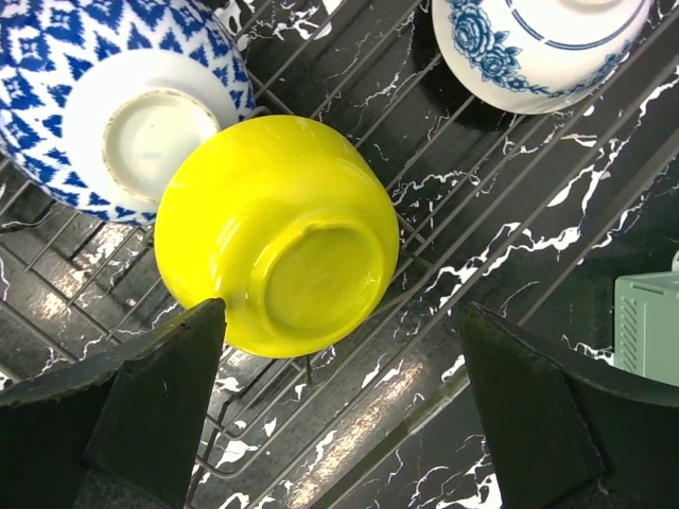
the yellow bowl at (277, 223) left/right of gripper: left
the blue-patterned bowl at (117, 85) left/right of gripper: left
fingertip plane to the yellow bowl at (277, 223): 2.7 cm
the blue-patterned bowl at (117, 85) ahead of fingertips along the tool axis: 6.4 cm
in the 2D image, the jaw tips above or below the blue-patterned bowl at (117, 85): below
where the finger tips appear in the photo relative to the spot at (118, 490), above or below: above
